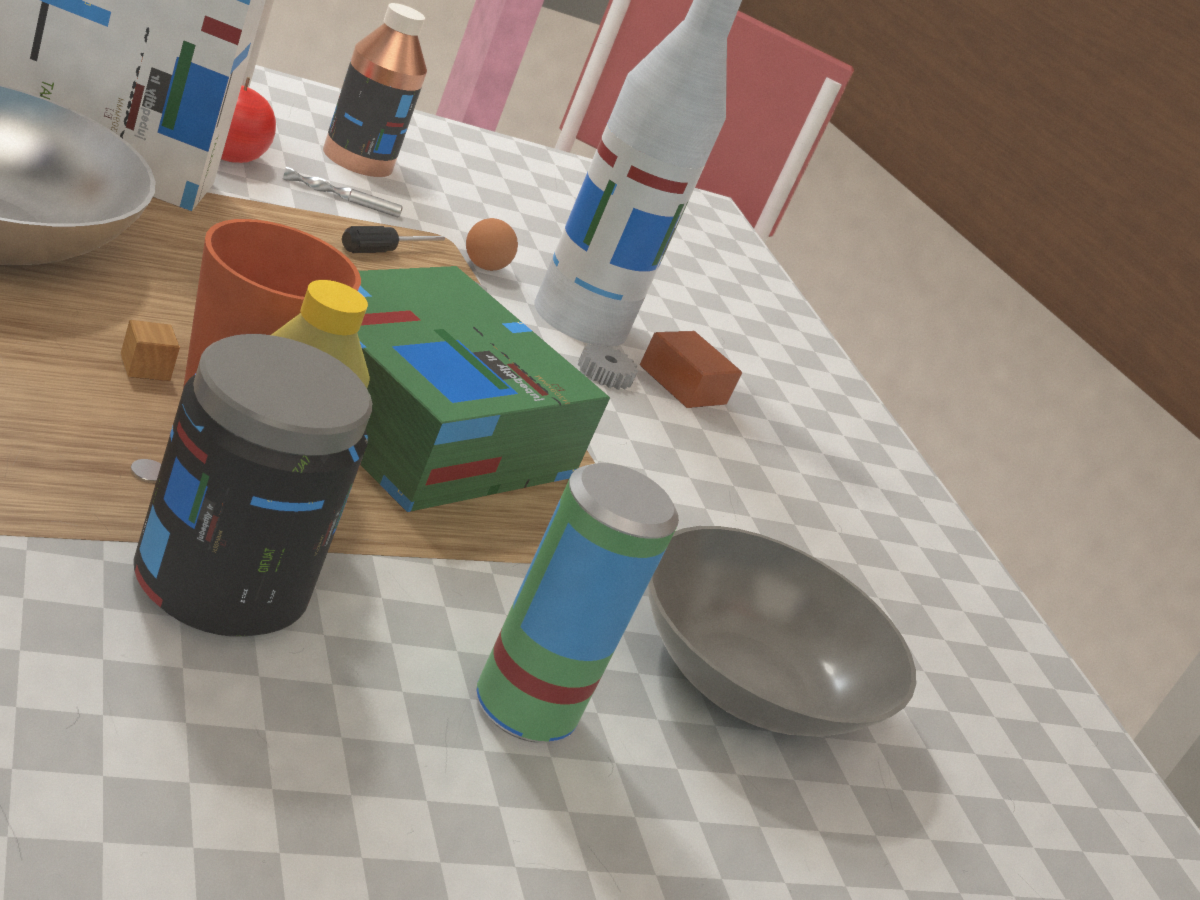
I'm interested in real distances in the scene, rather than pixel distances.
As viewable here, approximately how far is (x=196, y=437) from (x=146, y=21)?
449 mm

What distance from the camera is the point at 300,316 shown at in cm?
73.6

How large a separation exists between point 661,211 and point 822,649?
361 millimetres

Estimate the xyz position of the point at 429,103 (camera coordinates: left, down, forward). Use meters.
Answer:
(0.472, -0.959, 4.160)

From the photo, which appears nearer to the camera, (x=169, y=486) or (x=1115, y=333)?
(x=169, y=486)

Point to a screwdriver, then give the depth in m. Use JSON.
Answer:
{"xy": [377, 239], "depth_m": 1.092}

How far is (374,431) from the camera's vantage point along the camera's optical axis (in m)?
0.848

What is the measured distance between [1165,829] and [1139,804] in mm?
20

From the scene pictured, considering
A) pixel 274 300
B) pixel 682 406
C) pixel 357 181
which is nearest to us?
pixel 274 300

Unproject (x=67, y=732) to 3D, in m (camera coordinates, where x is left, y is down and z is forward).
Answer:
(0.217, 0.115, 0.614)

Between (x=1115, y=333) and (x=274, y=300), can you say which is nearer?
(x=274, y=300)

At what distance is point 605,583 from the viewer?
667 mm

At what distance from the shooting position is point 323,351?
0.729m

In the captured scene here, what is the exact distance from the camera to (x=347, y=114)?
3.940 ft

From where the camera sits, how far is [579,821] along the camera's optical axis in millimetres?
686

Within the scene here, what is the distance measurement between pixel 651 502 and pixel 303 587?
168 mm

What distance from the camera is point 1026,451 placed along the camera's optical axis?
3.705 metres

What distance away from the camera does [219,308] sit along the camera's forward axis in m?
0.774
